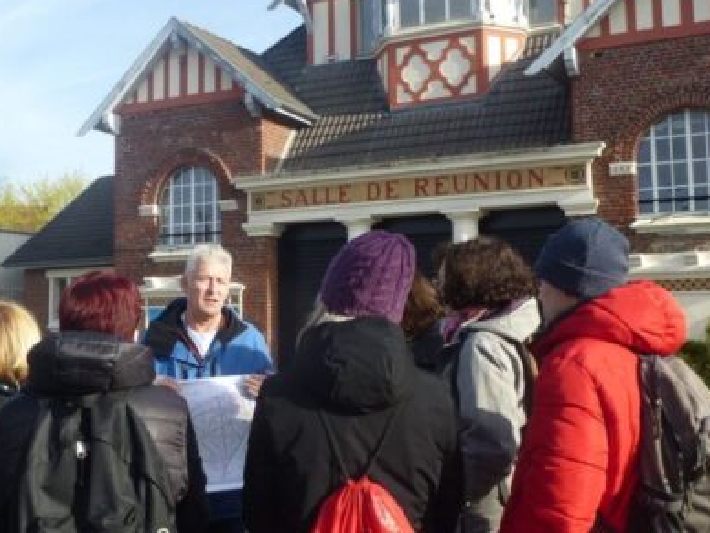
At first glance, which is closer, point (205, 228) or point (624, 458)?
point (624, 458)

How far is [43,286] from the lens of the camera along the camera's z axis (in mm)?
21940

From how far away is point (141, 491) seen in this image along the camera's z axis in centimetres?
253

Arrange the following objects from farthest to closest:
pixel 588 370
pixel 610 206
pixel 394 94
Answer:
pixel 394 94 > pixel 610 206 > pixel 588 370

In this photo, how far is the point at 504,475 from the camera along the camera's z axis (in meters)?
3.00

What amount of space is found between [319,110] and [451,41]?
3.09m

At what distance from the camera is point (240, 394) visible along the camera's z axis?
3.63 m

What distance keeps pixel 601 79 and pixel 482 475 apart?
1351cm

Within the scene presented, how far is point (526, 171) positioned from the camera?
15.6 meters

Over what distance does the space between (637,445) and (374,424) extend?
696 mm

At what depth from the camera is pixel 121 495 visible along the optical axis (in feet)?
8.07

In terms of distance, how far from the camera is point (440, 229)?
659 inches

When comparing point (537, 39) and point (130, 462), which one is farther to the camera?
point (537, 39)

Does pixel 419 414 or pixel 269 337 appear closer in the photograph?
pixel 419 414

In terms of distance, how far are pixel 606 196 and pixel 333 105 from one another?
619cm

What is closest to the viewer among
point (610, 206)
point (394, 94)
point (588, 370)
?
point (588, 370)

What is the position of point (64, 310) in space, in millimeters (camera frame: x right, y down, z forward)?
(-919, 139, 2827)

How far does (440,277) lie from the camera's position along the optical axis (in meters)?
3.49

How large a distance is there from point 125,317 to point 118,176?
55.8 feet

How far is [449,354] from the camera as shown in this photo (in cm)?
321

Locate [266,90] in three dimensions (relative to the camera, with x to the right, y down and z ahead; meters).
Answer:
(-1.73, -3.40, 17.55)

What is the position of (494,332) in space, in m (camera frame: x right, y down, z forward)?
(0.47, 0.22, 3.12)

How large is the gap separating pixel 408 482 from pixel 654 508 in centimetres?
64
